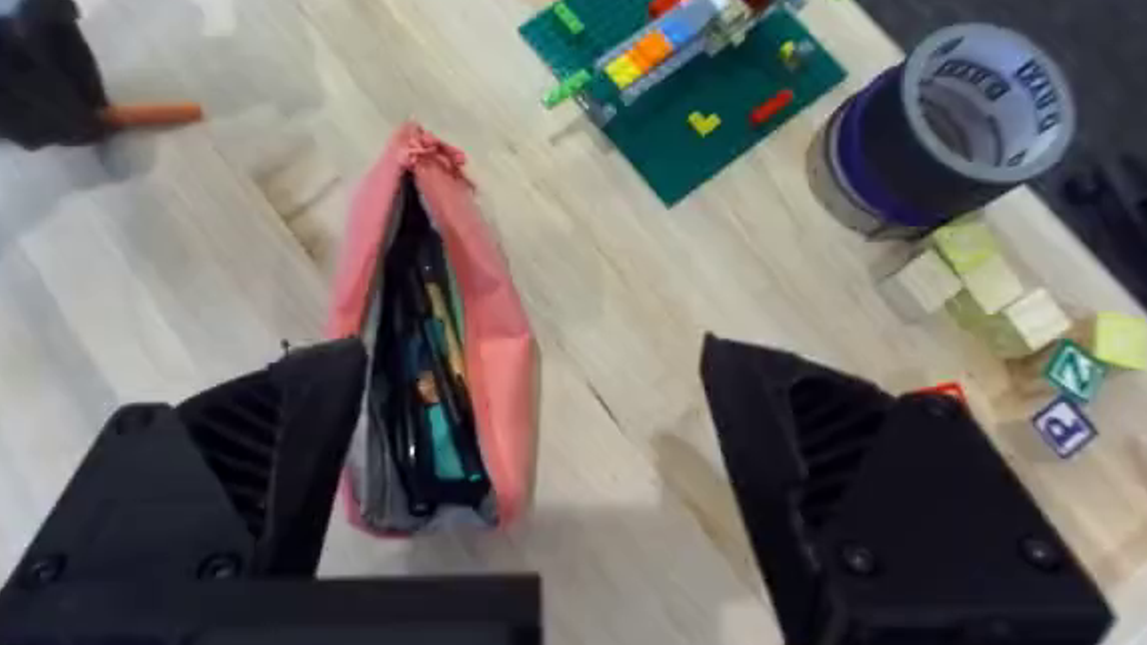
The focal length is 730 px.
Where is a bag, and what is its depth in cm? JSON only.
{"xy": [437, 467], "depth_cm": 39.5}
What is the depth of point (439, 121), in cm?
47.8
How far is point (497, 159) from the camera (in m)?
0.473
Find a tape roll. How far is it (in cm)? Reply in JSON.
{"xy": [957, 125], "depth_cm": 45.2}
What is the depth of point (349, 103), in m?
0.478
